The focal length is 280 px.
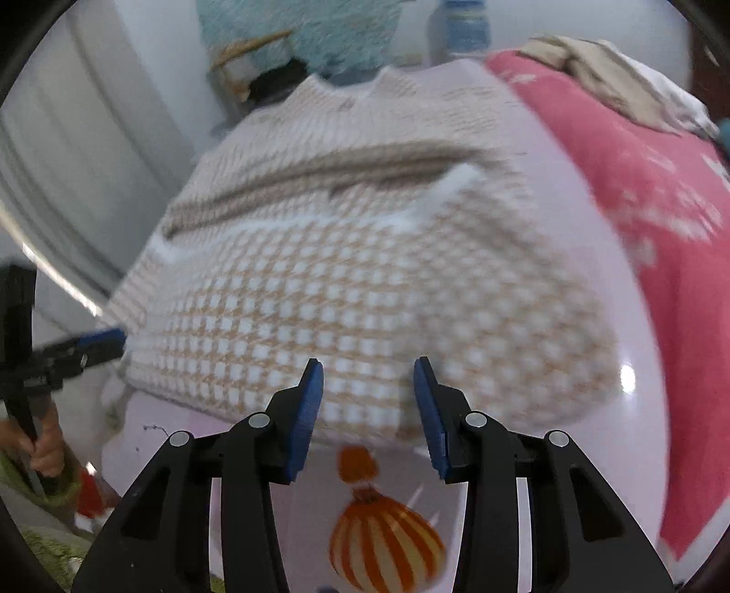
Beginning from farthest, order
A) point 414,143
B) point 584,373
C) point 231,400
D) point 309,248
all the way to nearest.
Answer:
point 414,143 → point 309,248 → point 231,400 → point 584,373

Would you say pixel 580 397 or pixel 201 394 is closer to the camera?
pixel 580 397

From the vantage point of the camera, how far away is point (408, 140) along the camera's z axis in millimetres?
200

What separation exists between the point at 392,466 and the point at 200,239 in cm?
27.1

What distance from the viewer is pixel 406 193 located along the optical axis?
0.203 m

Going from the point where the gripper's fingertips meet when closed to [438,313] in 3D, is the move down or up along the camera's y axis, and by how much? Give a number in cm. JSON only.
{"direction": "up", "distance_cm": 3.0}

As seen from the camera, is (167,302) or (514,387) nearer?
(514,387)

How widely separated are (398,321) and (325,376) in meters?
0.044

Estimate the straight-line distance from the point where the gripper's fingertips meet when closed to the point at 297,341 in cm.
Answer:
4.2

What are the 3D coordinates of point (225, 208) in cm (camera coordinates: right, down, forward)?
(-14.9, -9.5, 25.4)

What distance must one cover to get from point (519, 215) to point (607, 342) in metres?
0.082

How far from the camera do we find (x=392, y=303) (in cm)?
14.3

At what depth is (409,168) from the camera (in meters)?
0.207

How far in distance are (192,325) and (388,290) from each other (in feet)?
0.421

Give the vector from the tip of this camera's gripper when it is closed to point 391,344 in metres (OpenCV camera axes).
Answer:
(0.009, -0.016, 0.003)

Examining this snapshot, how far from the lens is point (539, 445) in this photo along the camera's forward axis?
6.2 cm

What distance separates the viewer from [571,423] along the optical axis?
9.5 cm

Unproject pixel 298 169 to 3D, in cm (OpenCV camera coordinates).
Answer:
(-6.2, -11.3, 22.2)

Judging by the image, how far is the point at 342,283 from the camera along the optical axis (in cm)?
15.0

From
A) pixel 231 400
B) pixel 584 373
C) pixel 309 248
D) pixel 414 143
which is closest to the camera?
pixel 584 373

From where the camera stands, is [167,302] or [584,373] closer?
[584,373]

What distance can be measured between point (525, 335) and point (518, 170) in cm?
14.1

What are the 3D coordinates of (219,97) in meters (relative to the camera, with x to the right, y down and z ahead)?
(-0.953, -1.281, 1.249)

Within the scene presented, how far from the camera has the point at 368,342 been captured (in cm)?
13.5

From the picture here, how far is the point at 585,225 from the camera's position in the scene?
14.7 centimetres

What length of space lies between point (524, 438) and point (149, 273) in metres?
0.358

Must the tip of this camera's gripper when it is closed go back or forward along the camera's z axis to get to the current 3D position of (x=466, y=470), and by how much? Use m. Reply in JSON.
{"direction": "back", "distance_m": 0.068}
